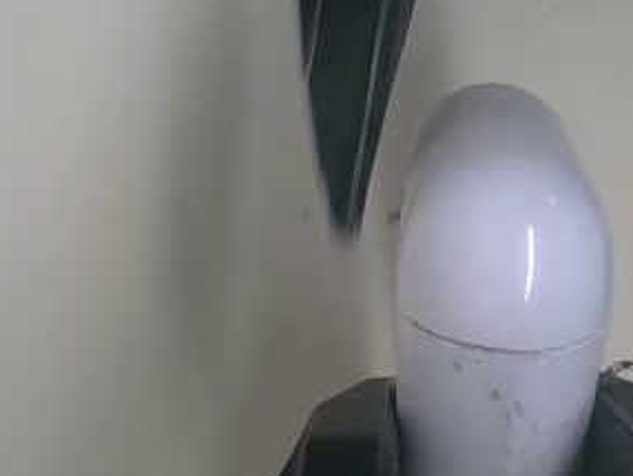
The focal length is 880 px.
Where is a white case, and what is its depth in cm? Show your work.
Position in the image: (499, 297)
Opposite edges: (399, 318), (609, 318)
Apparent size = 609 − 399 = 210 px
Real size ≈ 1.9 cm
Distance from the camera = focal length × real size / apparent size = 880 × 1.9 / 210 = 8.0 cm
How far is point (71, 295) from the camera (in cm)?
19.8
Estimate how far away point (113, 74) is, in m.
0.230
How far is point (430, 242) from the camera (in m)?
0.077
